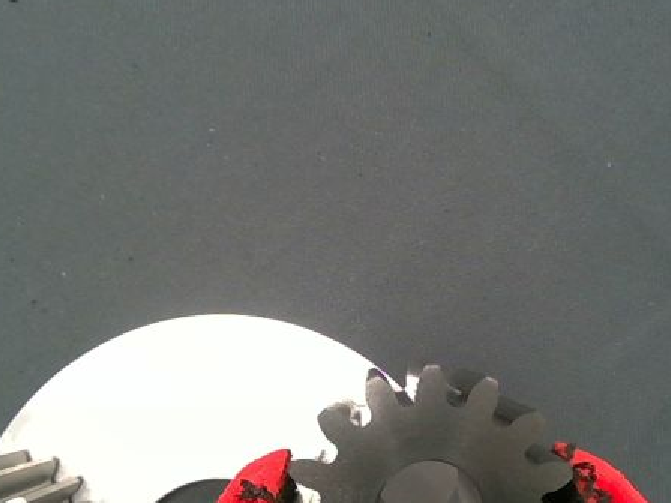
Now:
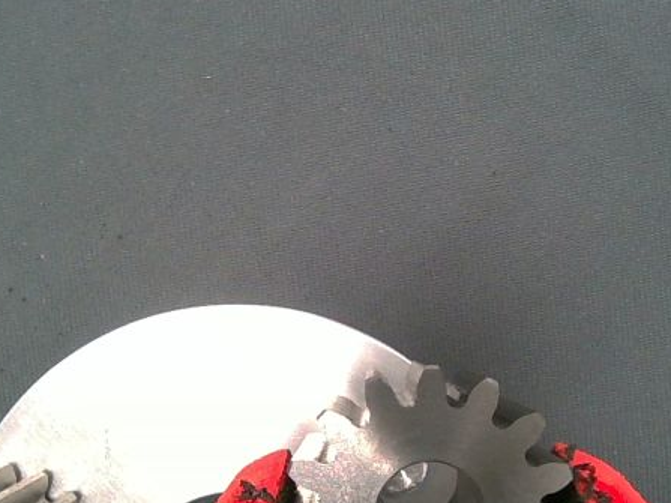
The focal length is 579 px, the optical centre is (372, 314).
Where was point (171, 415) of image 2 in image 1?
[167, 409]
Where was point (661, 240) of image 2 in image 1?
[588, 268]
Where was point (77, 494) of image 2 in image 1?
[79, 479]
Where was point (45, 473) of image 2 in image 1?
[53, 459]
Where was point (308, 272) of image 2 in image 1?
[289, 291]
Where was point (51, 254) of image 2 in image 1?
[71, 272]
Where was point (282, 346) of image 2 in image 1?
[265, 350]
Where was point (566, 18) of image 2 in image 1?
[504, 89]
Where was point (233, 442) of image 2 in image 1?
[219, 433]
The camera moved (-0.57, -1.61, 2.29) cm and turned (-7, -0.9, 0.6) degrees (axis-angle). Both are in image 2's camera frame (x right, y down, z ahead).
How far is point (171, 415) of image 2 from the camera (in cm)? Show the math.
Same point in image 1: (167, 409)
Lens distortion: small
Without the rotation = (167, 409) rotated by (7, 0.9, -0.6) degrees = (180, 339)
Parallax in y = 339 − 415 = -76 px
Pixels from centre = 339 − 314 = 25 px
Depth = (focal length × move down − pixels from centre × move ahead) ÷ parallax = (579 × (-1.61) − 25 × 2.29) ÷ (-76) = (-932.19 − 57.25) ÷ (-76) = -989.44 ÷ (-76) = 13.0 cm
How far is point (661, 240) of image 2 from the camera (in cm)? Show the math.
Same point in image 1: (588, 268)
Lens distortion: small
Without the rotation = (588, 268) rotated by (7, 0.9, -0.6) degrees = (601, 193)
Parallax in x = 601 − 661 = -60 px
Pixels from centre = 601 − 372 = 229 px
Depth = (focal length × move right − pixels from centre × move ahead) ÷ parallax = (579 × (-0.57) − 229 × 2.29) ÷ (-60) = (-330.03 − 524.41) ÷ (-60) = -854.44 ÷ (-60) = 14.2 cm
